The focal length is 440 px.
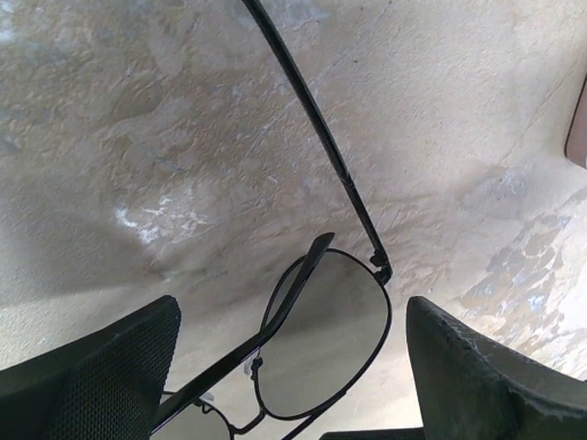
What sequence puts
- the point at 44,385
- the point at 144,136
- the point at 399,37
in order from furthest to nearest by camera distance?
the point at 399,37, the point at 144,136, the point at 44,385

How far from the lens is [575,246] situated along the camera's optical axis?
0.969 ft

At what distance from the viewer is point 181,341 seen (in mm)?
177

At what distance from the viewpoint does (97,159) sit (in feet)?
0.420

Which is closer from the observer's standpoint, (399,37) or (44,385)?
(44,385)

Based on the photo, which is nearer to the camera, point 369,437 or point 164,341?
point 164,341

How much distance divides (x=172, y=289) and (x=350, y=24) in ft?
0.359

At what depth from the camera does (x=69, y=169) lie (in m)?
0.126

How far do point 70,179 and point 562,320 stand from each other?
382 mm

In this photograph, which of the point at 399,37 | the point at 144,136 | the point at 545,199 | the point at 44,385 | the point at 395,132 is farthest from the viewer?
the point at 545,199

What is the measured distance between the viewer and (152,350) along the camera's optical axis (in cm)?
12.4

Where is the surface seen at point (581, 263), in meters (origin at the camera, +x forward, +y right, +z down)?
(0.315, 0.215, 0.033)

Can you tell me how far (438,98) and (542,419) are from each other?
0.137m

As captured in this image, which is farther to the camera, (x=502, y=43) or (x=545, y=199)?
(x=545, y=199)

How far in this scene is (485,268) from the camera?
25.4 centimetres

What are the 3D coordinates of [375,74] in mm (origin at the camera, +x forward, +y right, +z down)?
(154, 29, -51)

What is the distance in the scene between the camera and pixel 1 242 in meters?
0.128

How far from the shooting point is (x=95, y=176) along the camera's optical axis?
13.0 cm

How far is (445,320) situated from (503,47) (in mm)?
121

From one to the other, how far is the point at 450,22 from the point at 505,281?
18.0cm

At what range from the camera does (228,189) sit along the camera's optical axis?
5.97 inches

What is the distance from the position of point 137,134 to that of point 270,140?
1.65 inches

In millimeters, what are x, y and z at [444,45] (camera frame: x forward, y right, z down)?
(161, 56, -64)
